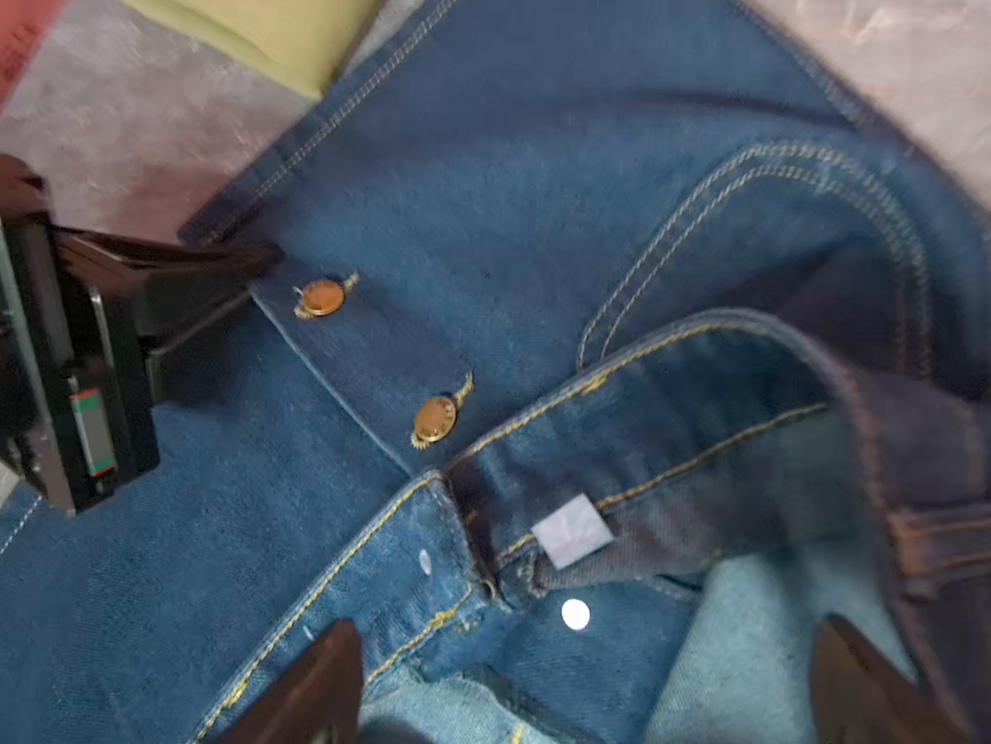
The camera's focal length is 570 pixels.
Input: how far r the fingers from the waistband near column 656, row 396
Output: 3.6 in
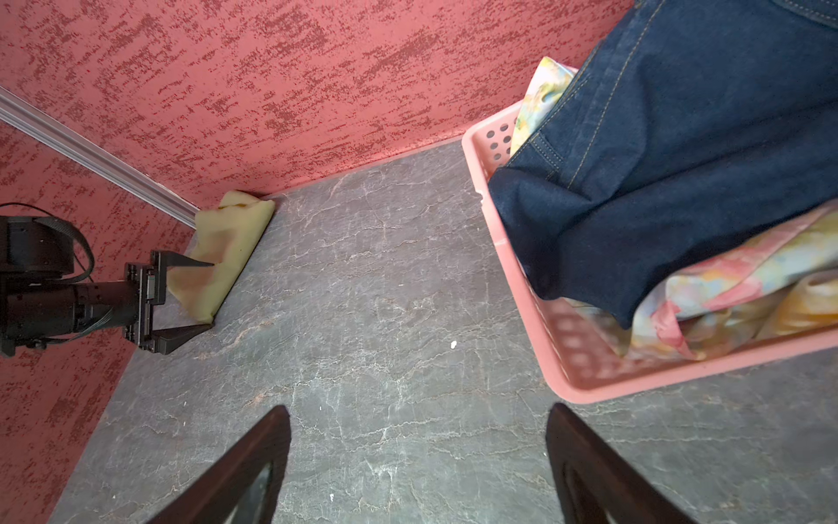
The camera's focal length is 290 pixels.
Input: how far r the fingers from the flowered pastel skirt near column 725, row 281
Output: 8.0 in
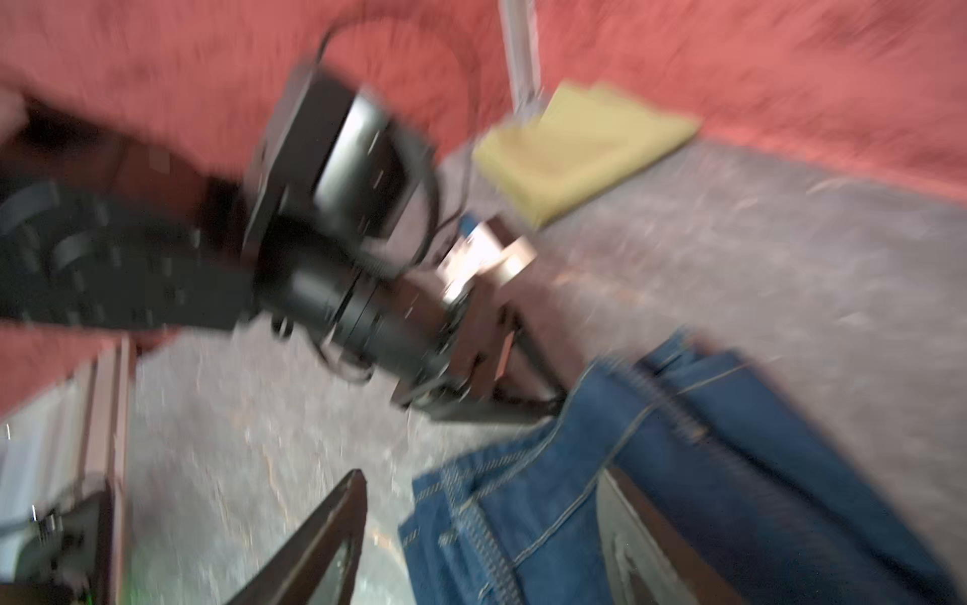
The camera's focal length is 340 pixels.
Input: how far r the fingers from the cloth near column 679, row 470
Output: 5.9 in
